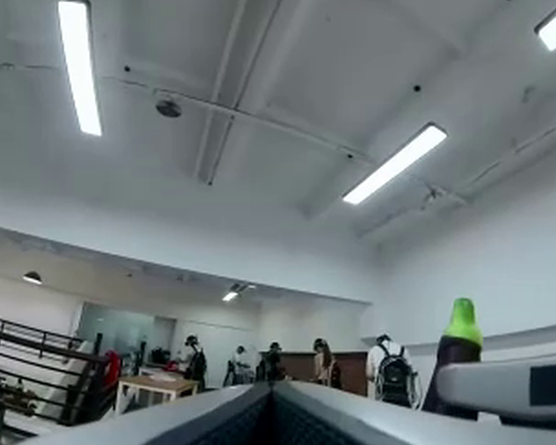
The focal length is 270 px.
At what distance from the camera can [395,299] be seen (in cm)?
385.0

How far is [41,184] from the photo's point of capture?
2.919 meters

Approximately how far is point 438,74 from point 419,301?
279.0 centimetres

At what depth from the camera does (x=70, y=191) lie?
3054 millimetres

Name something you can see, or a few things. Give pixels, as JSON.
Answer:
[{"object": "eggplant", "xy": [461, 337]}]

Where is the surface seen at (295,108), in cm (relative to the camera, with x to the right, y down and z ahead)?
(18.2, -119.2, 281.6)

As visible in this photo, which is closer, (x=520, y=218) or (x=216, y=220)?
(x=520, y=218)

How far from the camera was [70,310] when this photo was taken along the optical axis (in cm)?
569.5

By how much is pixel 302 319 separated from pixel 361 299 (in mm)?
2555

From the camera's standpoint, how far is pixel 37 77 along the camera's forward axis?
2494mm

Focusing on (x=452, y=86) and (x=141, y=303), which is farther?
(x=141, y=303)

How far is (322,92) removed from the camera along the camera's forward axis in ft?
8.522

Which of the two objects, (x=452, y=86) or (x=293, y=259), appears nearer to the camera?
(x=452, y=86)

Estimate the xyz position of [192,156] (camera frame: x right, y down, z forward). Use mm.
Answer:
(-1142, -903, 3626)

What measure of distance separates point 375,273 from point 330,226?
3.649 ft

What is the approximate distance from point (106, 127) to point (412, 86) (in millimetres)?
3562

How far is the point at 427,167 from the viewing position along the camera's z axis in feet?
10.577

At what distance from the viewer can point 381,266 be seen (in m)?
4.364
